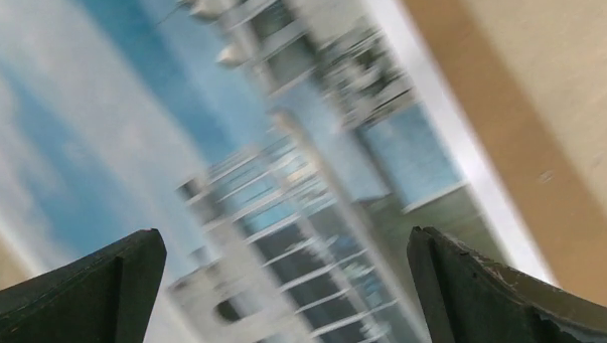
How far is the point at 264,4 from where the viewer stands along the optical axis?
0.683 ft

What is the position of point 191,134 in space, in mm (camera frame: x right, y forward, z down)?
(-62, 241, -21)

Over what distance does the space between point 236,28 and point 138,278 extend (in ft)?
0.446

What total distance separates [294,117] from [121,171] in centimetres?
11.5

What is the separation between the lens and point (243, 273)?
0.872 ft

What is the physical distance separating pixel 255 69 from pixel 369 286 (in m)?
0.136

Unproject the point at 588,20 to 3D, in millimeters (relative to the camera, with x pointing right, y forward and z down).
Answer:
(124, 183, -66)

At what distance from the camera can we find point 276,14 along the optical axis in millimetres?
209

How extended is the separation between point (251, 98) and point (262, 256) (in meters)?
0.095

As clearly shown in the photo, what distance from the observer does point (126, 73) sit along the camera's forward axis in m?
0.238

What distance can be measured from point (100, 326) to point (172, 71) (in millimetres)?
157

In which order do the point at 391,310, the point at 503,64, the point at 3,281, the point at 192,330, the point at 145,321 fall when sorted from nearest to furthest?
the point at 145,321
the point at 503,64
the point at 391,310
the point at 192,330
the point at 3,281

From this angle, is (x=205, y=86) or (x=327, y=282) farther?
(x=327, y=282)

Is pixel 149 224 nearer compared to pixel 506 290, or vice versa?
pixel 506 290

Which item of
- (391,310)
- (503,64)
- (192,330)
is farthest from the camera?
(192,330)

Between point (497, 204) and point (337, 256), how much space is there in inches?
3.55

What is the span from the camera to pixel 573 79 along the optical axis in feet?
0.628

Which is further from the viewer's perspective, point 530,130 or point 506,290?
point 530,130

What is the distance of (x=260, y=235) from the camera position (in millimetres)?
254

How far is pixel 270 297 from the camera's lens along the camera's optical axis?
268mm

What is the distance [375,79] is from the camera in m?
0.208

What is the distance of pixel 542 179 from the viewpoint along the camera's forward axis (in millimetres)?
207

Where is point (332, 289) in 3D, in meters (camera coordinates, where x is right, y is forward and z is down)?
(0.017, 0.255, 0.069)
